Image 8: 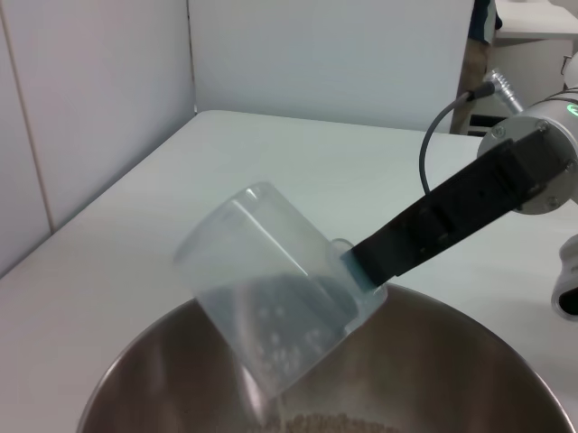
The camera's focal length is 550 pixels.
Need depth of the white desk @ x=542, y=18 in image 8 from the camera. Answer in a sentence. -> The white desk @ x=542, y=18 in image 8 has a depth from the camera of 1587mm.
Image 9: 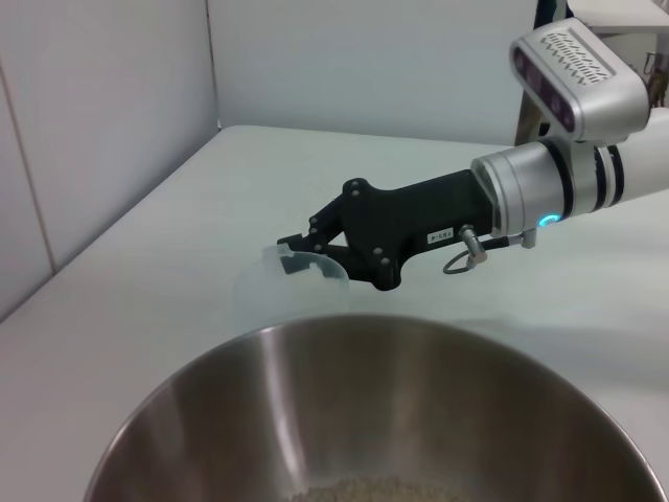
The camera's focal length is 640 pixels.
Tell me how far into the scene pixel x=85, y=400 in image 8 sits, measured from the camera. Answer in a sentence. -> Relative to the camera, pixel x=85, y=400 in image 8 sits at a depth of 373mm.
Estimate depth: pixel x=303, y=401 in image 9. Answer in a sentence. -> Pixel x=303, y=401 in image 9 is at a depth of 340mm.
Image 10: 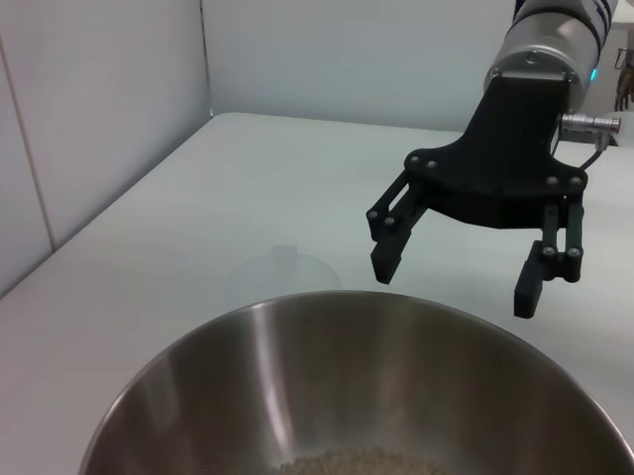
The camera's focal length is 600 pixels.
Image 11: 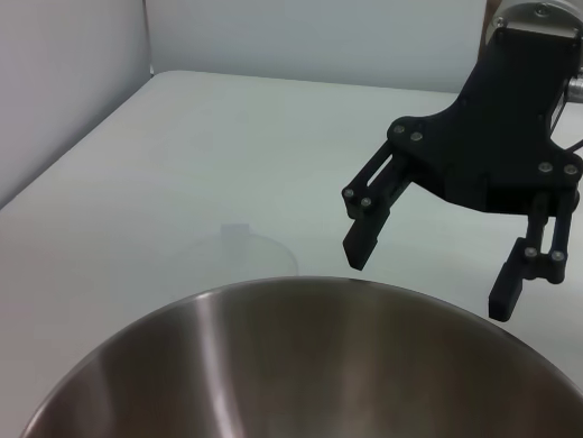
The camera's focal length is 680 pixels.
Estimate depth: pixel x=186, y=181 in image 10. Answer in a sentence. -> Pixel x=186, y=181 in image 10 lies at roughly 658mm from the camera.
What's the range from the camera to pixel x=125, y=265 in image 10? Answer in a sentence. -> Pixel x=125, y=265 in image 10 sits 521mm from the camera.
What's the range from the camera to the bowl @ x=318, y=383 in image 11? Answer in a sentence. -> The distance between the lens and the bowl @ x=318, y=383 in image 11 is 340mm.
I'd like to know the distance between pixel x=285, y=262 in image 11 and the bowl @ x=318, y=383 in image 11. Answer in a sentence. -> Measured point to point, pixel x=285, y=262 in image 11 and the bowl @ x=318, y=383 in image 11 are 167mm apart.
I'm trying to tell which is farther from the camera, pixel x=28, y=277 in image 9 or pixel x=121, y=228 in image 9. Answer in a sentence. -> Of pixel x=28, y=277 in image 9 and pixel x=121, y=228 in image 9, the one farther from the camera is pixel x=121, y=228 in image 9.
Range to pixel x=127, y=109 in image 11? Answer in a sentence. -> The estimated depth of pixel x=127, y=109 in image 11 from the camera is 728mm.
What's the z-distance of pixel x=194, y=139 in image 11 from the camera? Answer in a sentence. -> The distance between the lens and pixel x=194, y=139 in image 11 is 668mm.
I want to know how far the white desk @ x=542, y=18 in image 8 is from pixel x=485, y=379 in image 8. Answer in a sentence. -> From the white desk @ x=542, y=18 in image 8 to pixel x=485, y=379 in image 8 it is 1580mm.
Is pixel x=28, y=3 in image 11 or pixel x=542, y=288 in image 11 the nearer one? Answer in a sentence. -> Between pixel x=28, y=3 in image 11 and pixel x=542, y=288 in image 11, the one closer to the camera is pixel x=542, y=288 in image 11.
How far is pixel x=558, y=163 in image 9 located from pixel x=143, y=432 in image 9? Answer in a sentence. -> The 3D distance between pixel x=558, y=163 in image 9 and pixel x=143, y=432 in image 9 comes to 275mm.
